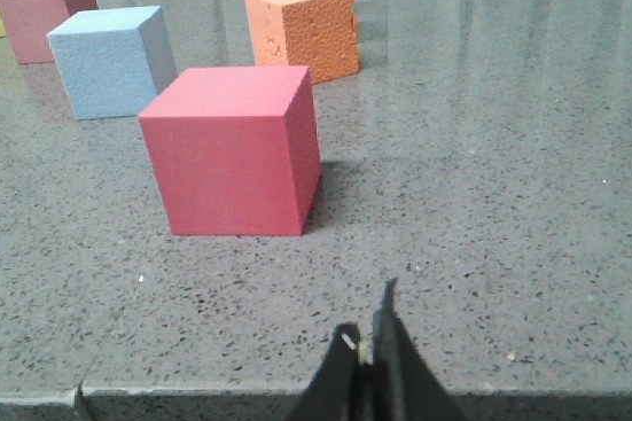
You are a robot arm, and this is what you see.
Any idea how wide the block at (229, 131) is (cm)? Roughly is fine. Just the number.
8

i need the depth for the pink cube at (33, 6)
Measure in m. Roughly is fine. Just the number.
0.49

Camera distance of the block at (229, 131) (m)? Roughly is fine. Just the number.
0.23

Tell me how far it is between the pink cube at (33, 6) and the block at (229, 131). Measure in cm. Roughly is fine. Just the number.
37

